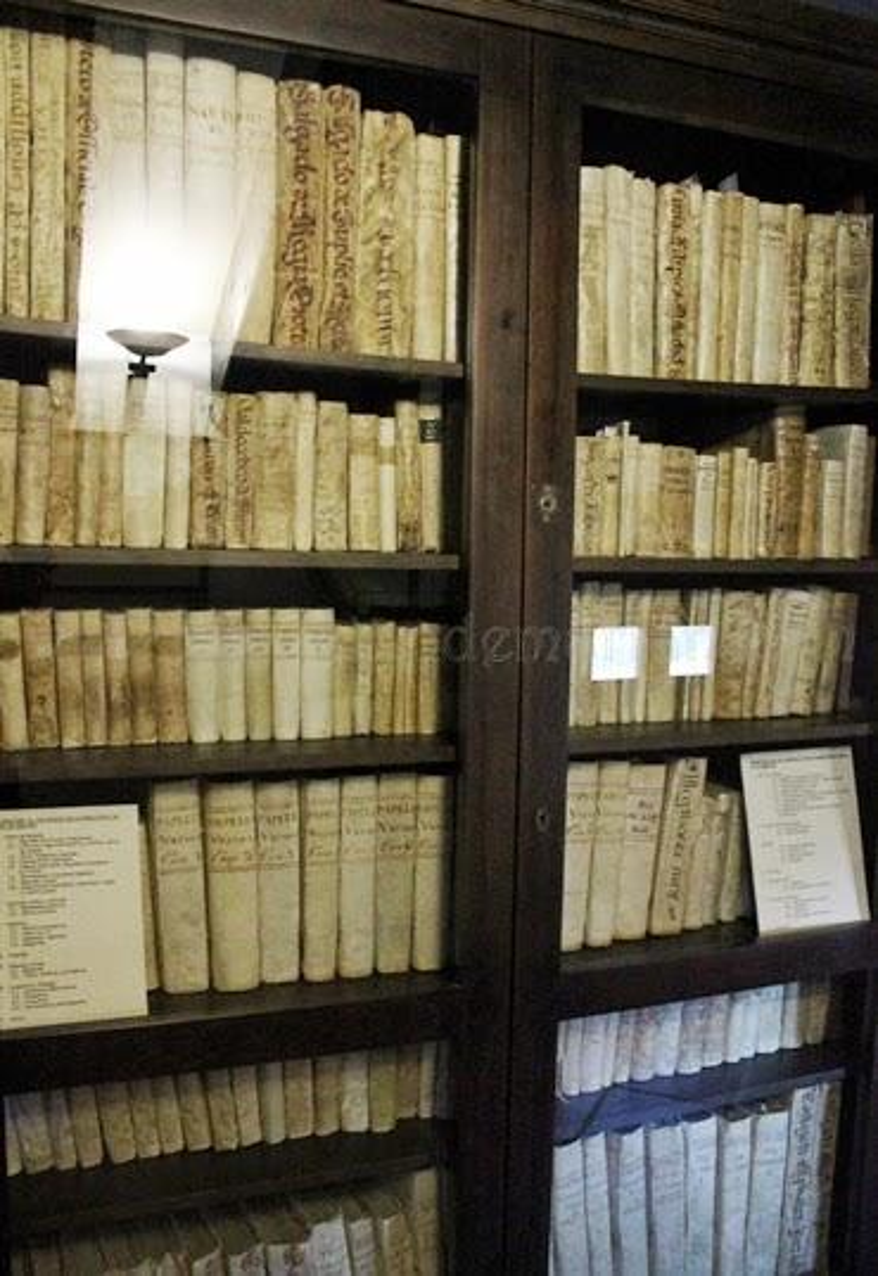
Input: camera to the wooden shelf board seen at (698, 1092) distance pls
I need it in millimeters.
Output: 1965 millimeters
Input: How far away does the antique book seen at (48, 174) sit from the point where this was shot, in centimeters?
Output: 152.7 centimeters
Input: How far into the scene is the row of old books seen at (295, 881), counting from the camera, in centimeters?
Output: 170.7 centimeters
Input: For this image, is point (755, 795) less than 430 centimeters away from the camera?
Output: yes
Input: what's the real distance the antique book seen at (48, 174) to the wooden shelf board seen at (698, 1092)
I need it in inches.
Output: 62.6 inches
